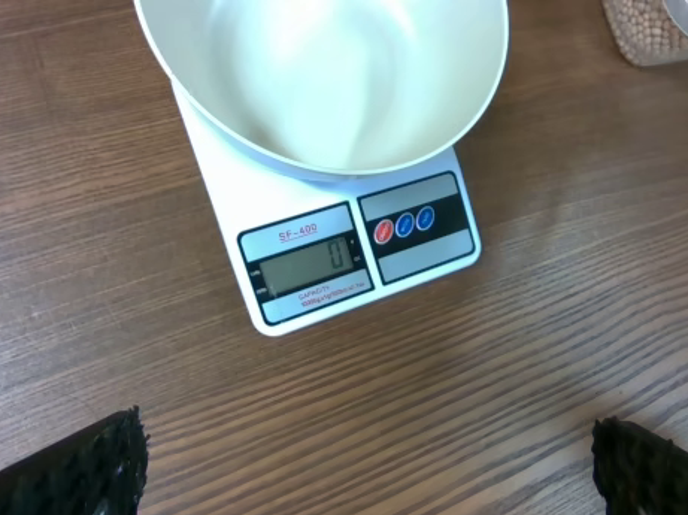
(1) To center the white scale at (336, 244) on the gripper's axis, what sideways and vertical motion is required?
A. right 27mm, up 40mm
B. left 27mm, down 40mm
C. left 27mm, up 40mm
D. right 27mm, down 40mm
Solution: B
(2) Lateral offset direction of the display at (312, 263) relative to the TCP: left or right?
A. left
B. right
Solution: A
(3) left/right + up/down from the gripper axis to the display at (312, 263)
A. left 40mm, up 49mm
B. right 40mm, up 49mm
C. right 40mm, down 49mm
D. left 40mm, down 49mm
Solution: D
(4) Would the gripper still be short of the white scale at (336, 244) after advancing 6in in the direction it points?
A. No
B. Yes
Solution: B
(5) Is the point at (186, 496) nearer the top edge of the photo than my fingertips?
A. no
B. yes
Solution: A
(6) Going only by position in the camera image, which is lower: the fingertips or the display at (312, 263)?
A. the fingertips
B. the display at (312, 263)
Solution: A
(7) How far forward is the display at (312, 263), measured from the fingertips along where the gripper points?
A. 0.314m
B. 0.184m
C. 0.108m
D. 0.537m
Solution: B
